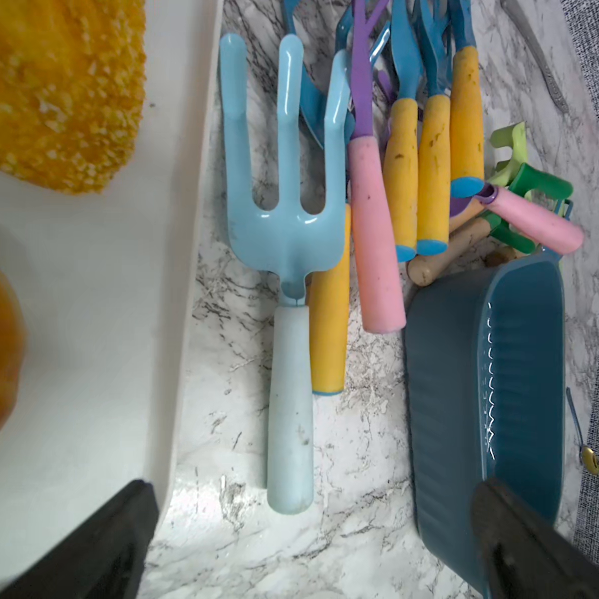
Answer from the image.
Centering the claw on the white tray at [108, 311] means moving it 7.9cm left and 2.6cm up.
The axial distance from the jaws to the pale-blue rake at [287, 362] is 7.7cm.
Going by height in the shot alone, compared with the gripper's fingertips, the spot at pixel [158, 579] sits lower.
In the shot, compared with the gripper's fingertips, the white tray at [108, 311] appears higher.
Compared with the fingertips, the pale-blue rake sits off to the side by 0.9cm left.
